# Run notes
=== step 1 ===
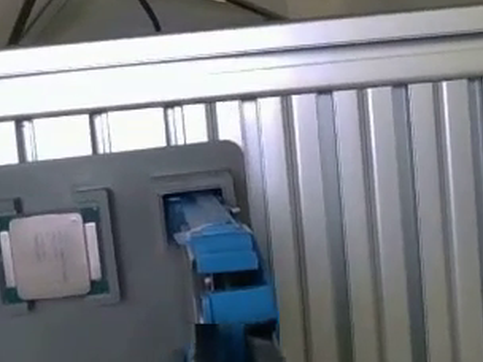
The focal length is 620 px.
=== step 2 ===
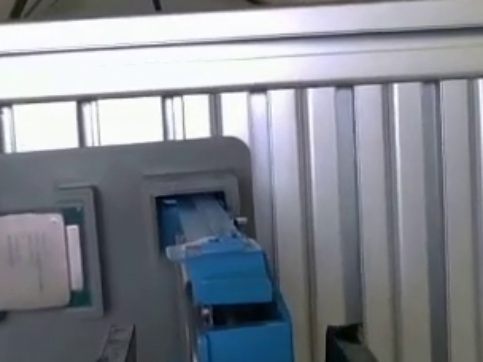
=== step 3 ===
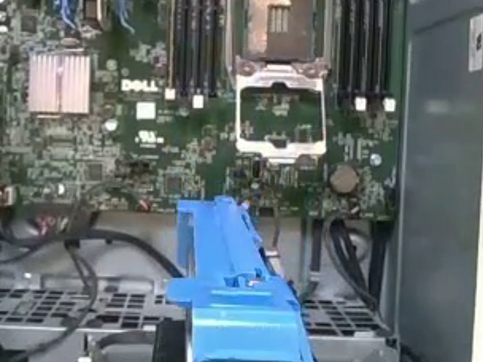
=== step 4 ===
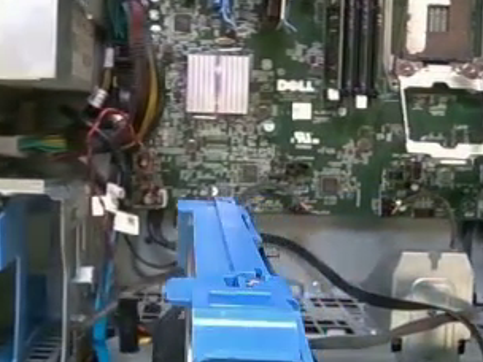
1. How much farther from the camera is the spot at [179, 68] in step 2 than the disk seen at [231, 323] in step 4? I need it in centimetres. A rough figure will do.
18 cm
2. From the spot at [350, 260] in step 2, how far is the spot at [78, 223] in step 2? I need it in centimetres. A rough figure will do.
13 cm
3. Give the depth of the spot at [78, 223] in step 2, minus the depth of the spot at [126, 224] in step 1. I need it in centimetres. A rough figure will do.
-5 cm
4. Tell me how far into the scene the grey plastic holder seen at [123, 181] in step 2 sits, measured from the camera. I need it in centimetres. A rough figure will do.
28 cm
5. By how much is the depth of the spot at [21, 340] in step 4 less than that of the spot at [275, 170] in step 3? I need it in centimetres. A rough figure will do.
10 cm
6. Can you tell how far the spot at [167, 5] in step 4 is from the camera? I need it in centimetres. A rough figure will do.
44 cm
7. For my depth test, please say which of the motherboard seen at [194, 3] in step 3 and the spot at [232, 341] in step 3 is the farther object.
The motherboard seen at [194, 3] in step 3
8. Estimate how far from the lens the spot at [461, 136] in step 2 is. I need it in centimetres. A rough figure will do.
30 cm
